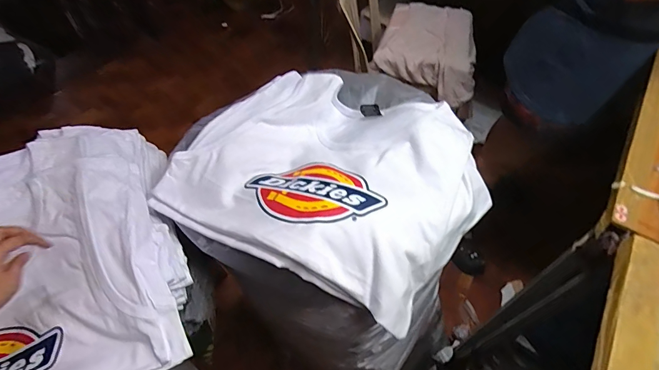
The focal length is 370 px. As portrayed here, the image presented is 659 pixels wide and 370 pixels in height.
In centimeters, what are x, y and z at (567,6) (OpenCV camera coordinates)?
(49.8, -37.4, 78.4)

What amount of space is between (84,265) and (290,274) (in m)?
0.310

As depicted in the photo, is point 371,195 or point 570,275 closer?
point 371,195

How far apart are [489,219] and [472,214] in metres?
0.825

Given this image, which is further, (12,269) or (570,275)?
(570,275)

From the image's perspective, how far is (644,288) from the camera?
455 mm

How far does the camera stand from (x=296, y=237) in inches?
19.97

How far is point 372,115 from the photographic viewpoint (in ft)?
2.359

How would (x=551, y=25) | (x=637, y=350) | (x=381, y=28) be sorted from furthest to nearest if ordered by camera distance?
1. (x=381, y=28)
2. (x=551, y=25)
3. (x=637, y=350)

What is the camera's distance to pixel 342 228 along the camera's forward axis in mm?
513

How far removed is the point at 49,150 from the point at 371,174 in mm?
561

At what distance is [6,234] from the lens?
0.449 metres

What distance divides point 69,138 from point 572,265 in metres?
0.906

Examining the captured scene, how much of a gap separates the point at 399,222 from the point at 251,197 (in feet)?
0.778

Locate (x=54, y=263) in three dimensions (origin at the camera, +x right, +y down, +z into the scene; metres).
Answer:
(-0.422, 0.121, 0.575)

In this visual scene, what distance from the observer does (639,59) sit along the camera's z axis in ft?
2.593

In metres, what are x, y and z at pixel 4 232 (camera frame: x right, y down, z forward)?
(-0.391, 0.057, 0.451)

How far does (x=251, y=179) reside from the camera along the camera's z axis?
2.065 feet

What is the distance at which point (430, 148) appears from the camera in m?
0.612

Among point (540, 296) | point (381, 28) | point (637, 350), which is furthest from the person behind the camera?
point (381, 28)

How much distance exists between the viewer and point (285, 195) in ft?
1.870

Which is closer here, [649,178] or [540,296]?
[649,178]

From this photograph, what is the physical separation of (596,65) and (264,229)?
77.8 centimetres
